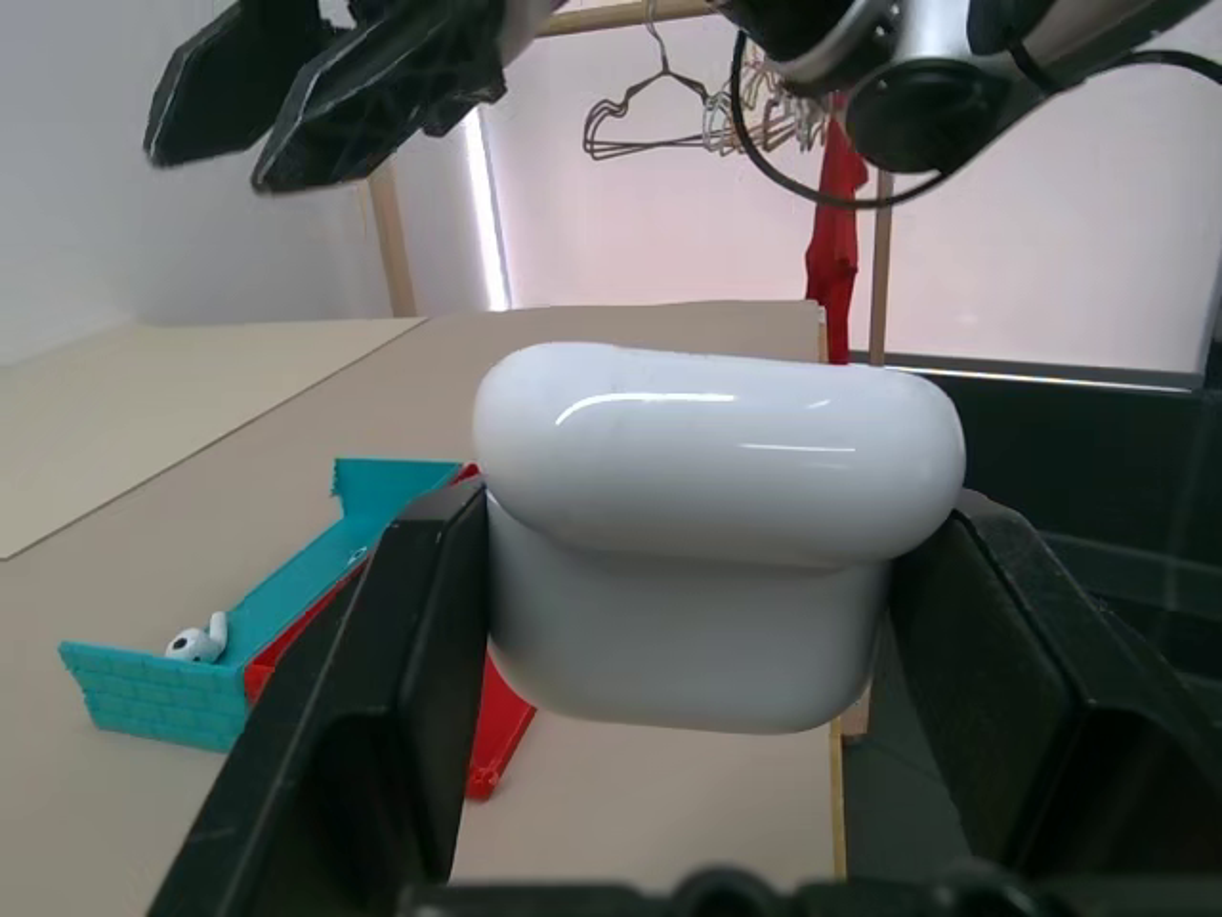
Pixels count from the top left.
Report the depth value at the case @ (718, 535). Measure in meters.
About 0.076 meters

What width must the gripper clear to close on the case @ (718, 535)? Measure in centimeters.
About 4.5 centimeters

